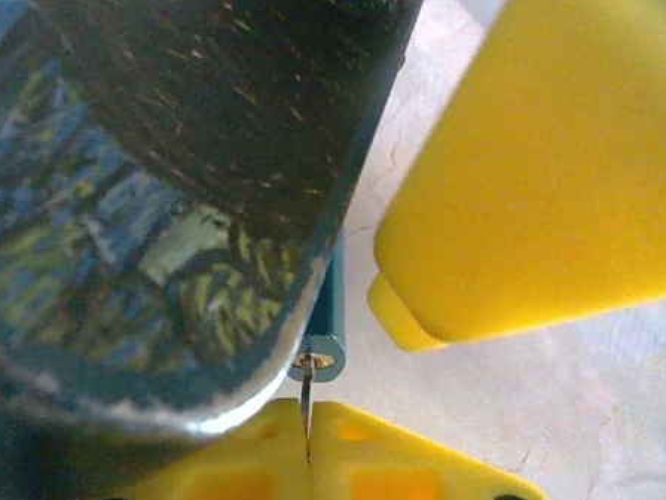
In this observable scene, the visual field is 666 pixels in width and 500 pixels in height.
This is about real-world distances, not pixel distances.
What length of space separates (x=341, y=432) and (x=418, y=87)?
259 millimetres

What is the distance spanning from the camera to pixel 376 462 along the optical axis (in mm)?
74

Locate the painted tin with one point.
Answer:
(61,183)

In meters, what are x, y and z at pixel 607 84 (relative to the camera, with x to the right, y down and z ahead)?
(0.022, -0.013, 0.046)

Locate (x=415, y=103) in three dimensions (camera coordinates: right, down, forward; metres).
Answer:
(0.042, -0.075, 0.296)

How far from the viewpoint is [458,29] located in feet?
1.44

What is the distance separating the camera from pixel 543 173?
0.05m

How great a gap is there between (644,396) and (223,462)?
278 millimetres

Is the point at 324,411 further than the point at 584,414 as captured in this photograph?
No

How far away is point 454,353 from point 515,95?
156 millimetres

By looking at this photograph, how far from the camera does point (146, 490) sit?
66 mm

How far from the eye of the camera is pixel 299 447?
7.6 centimetres

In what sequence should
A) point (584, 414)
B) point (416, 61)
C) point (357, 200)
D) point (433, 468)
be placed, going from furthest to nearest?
1. point (416, 61)
2. point (584, 414)
3. point (357, 200)
4. point (433, 468)

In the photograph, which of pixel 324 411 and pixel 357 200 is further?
pixel 357 200

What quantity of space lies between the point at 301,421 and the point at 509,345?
16.0 cm

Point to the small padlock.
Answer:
[323,354]

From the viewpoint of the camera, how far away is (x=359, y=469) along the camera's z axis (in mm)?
73

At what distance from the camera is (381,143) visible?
24.4 cm

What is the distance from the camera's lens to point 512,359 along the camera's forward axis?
0.731 feet

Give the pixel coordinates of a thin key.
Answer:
(306, 404)
